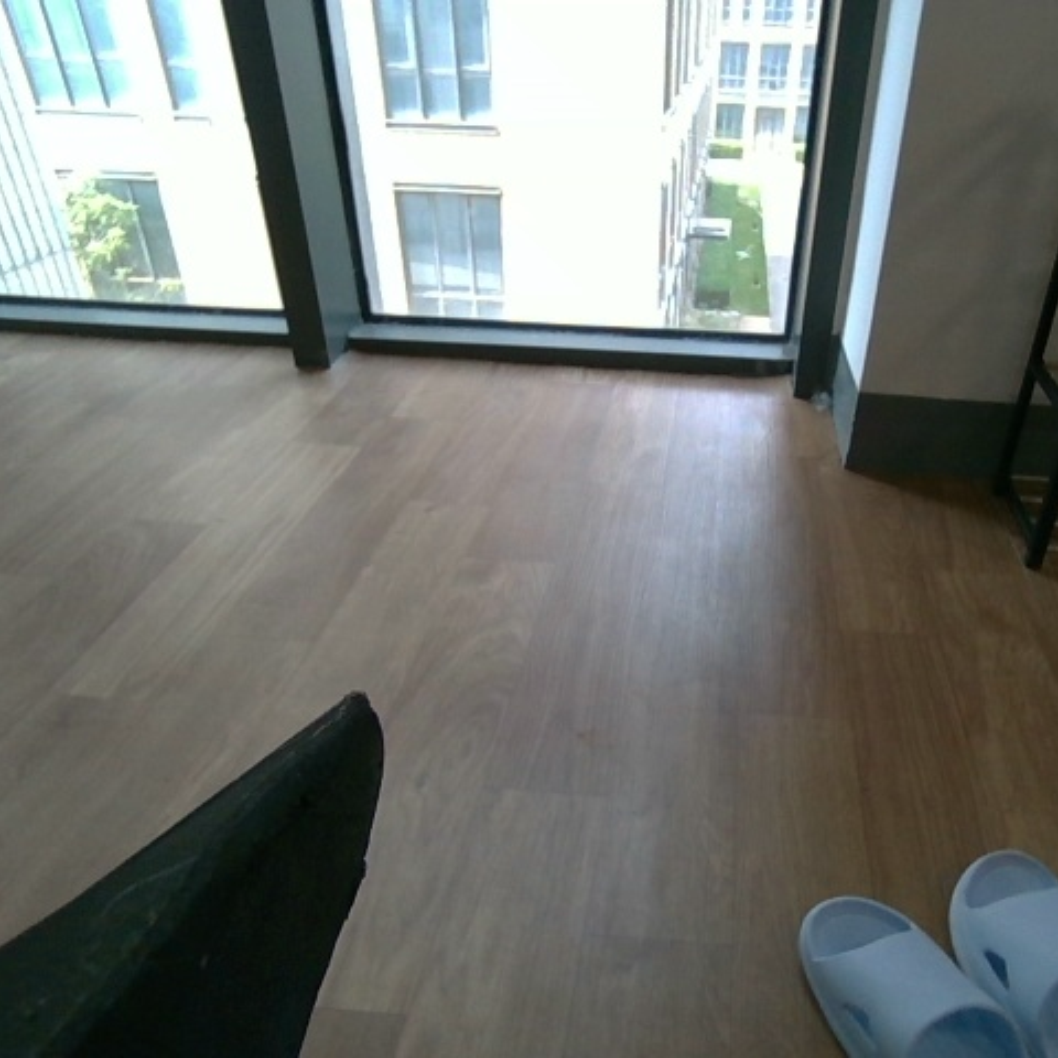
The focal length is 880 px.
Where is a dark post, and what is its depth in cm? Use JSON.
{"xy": [278, 177], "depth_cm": 145.7}
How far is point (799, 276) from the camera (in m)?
1.624
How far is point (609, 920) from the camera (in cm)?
62.7
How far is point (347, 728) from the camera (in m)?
0.091
